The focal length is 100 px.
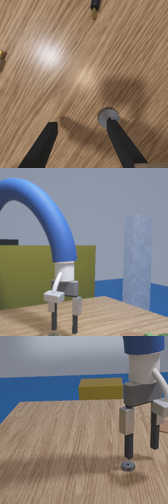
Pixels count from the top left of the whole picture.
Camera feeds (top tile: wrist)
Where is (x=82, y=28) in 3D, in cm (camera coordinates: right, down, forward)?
(-0.2, -7.8, 13.3)

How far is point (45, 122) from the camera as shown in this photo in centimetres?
14.9

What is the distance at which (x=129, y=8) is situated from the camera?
0.131 metres

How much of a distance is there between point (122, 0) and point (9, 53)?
0.563 ft

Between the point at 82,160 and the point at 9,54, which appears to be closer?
the point at 9,54

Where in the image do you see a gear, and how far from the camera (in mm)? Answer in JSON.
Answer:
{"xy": [106, 114], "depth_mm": 140}

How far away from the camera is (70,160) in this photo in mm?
158

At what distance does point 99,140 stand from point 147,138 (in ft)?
0.259

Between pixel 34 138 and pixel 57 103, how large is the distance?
0.071 m

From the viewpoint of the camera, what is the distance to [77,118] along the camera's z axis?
0.149 metres

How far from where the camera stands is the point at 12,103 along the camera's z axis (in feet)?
0.471

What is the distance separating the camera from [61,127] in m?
0.150

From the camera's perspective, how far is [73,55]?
13.7 centimetres

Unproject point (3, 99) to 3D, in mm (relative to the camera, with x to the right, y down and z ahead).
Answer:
(-121, 24, 142)

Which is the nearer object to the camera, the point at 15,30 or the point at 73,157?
the point at 15,30

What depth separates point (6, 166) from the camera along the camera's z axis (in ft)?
0.513

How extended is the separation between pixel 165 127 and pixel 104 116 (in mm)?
105
